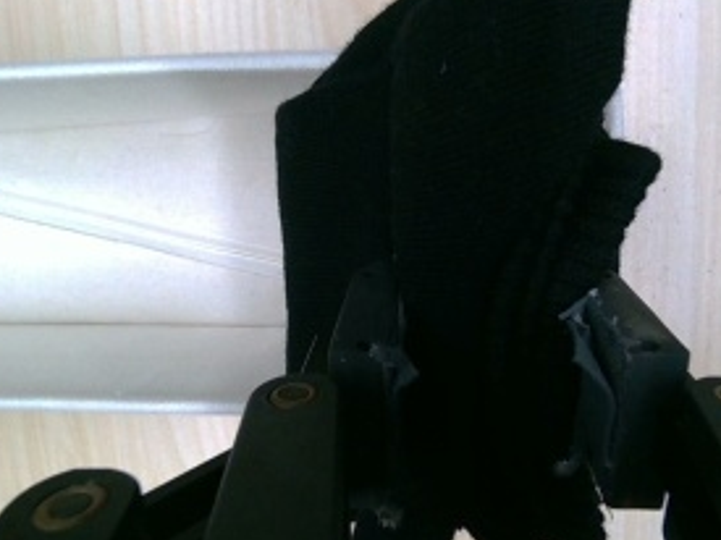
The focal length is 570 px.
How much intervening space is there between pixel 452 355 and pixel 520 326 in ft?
0.039

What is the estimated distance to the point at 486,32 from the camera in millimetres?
80

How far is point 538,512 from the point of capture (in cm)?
8.5

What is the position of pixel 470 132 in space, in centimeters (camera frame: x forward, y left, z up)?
(8.3, -1.6, 2.0)

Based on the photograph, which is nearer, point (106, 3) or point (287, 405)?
point (287, 405)

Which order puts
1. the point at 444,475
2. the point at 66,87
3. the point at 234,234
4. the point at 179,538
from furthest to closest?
the point at 234,234 → the point at 66,87 → the point at 444,475 → the point at 179,538

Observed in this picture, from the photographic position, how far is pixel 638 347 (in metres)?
0.072

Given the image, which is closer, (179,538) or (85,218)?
(179,538)

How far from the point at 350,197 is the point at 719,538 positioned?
8.8cm

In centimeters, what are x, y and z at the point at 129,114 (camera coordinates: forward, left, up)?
(27.9, 10.5, 7.2)

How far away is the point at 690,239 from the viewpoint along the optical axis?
0.240 m

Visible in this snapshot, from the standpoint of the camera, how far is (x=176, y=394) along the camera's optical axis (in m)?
0.189

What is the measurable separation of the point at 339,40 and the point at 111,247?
14.9 cm

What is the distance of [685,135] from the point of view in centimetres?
23.5

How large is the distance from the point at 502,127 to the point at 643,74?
0.196 metres

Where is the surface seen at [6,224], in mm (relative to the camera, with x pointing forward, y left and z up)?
(304, 173, 22)

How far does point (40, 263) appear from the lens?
0.994 feet

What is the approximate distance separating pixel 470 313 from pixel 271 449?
38 millimetres

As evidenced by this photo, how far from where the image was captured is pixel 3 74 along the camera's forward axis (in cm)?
18.6

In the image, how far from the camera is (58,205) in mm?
297

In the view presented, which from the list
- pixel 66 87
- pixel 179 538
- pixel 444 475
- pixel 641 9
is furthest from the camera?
pixel 641 9

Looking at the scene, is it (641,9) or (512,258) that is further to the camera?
(641,9)

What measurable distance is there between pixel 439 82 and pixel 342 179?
0.041 meters
